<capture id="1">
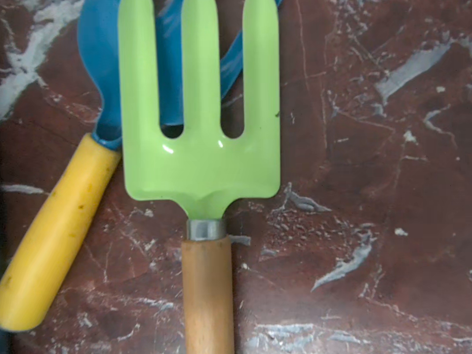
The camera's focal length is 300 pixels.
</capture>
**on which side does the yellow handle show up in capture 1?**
left

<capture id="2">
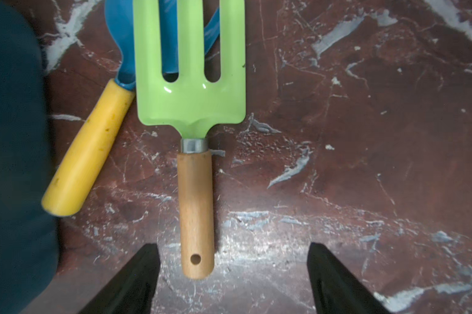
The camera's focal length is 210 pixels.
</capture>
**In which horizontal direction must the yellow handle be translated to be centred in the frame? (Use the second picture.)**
right

